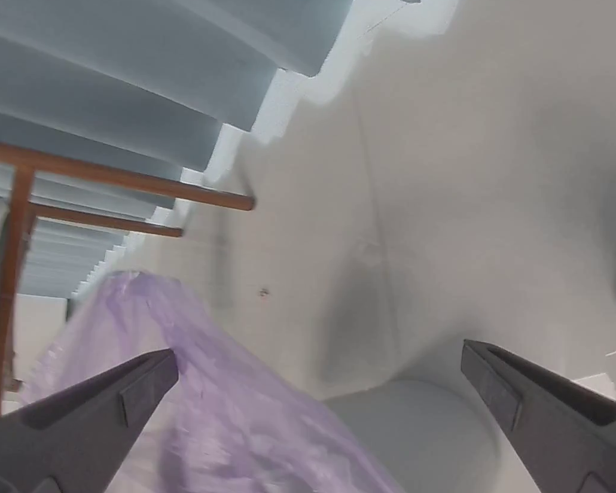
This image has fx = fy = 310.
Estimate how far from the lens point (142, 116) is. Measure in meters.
The distance between the lens and point (142, 116) is 0.570 meters.
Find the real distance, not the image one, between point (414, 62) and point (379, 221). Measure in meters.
A string stretched from point (414, 62) to point (379, 221) would measure 0.225 meters.
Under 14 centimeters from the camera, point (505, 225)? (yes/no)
no
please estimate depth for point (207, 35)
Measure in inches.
The camera is separated from point (207, 35) by 16.8 inches.
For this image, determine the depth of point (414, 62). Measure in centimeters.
From the viewpoint of this photo, point (414, 62) is 36.2 centimeters away.
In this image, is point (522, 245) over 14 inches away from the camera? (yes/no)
no
